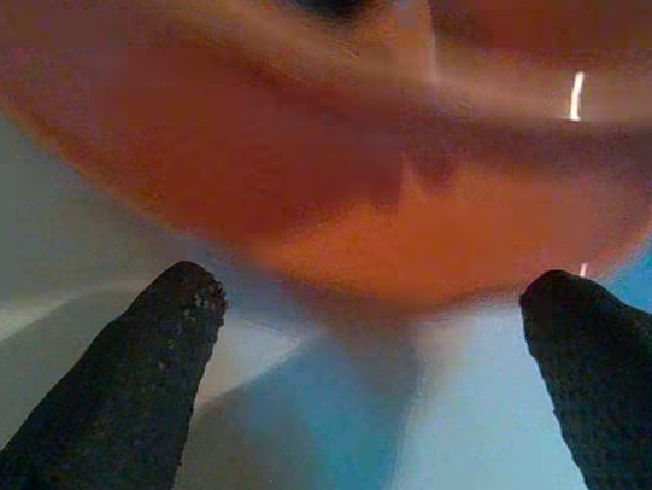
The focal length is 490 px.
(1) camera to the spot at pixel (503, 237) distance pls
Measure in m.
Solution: 0.124 m
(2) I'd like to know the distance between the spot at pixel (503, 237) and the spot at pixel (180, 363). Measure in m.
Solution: 0.085 m
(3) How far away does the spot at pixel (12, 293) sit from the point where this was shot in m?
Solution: 0.097 m
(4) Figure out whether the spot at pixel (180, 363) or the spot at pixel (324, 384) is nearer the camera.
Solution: the spot at pixel (180, 363)
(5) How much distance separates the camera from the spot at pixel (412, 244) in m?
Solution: 0.114 m
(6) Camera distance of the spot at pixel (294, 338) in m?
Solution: 0.112 m
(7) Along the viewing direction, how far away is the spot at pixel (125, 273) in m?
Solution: 0.100 m
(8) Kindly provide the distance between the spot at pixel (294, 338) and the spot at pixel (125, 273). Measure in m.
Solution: 0.039 m
